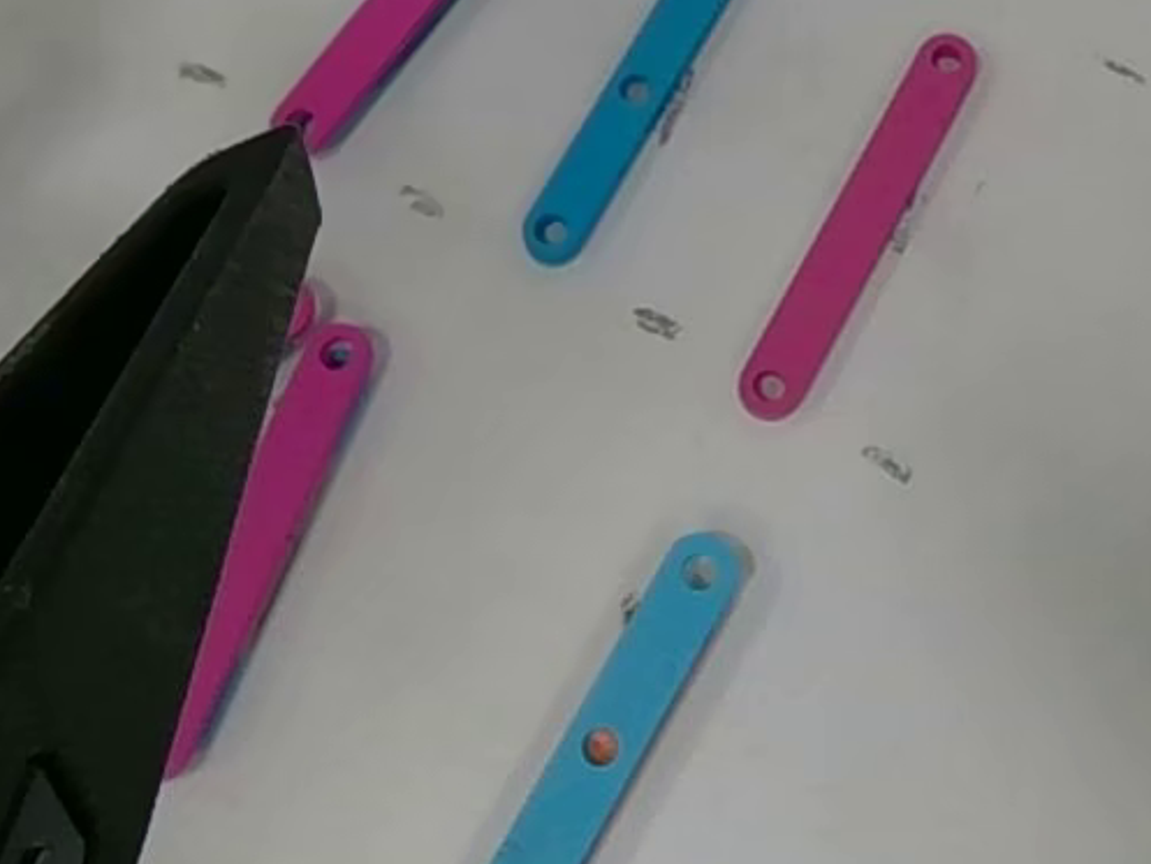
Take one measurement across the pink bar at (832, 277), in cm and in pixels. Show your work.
True size: about 12.9 cm
Edges: (756, 416), (962, 40)
Size in the image = sqrt((962 - 756)^2 + (416 - 40)^2) = 429 px
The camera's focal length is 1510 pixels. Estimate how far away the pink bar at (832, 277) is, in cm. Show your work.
Depth = focal length * true size / size in the image = 1510 * 12.9 / 429 = 45.4 cm
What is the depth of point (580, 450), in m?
0.42
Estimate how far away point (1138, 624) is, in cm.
39.2
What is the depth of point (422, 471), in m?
0.42
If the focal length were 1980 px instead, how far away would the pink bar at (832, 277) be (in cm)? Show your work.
Depth = focal length * true size / size in the image = 1980 * 12.9 / 429 = 59.5 cm
